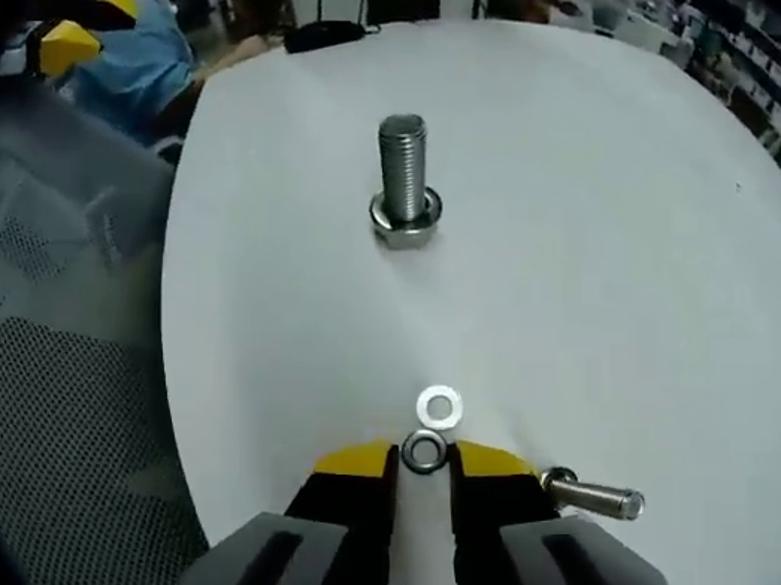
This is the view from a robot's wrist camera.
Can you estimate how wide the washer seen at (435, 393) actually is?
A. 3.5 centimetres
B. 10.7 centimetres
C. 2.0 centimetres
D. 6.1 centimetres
C. 2.0 centimetres
